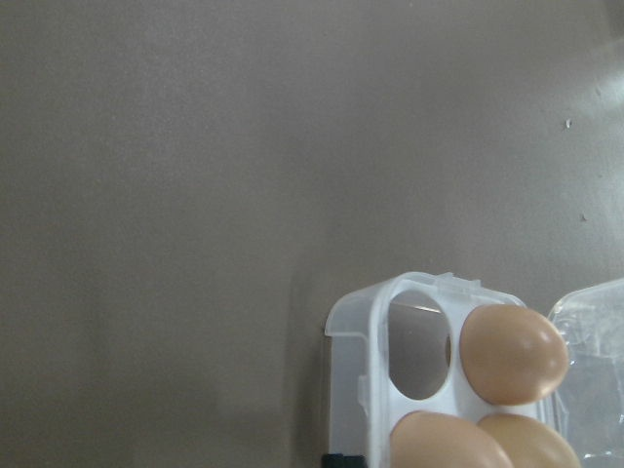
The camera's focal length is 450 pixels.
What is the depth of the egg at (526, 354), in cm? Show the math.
Real size ≈ 4.2 cm
Endpoints: (460, 354), (567, 354)
Apparent size = 567 − 460 = 107 px
Distance from the camera = focal length × real size / apparent size = 450 × 4.2 / 107 = 17.7 cm
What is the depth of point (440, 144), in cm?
28.1
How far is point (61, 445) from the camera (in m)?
0.129
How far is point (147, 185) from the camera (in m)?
0.161
